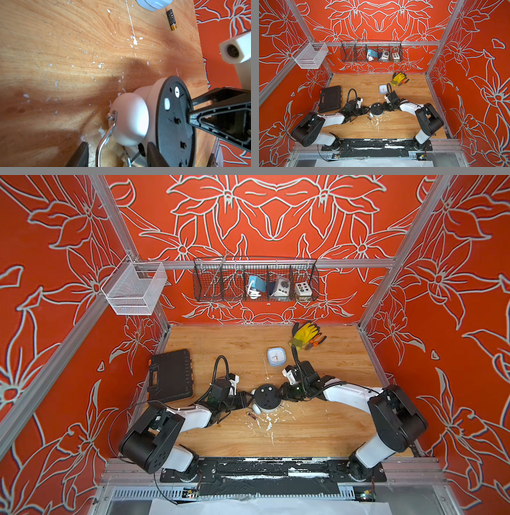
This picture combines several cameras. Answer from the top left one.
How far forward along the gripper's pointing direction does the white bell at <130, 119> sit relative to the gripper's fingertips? It's 11 millimetres.
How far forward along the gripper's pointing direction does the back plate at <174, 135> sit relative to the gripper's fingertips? It's 17 millimetres.
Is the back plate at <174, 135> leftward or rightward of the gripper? From what I can see, right.
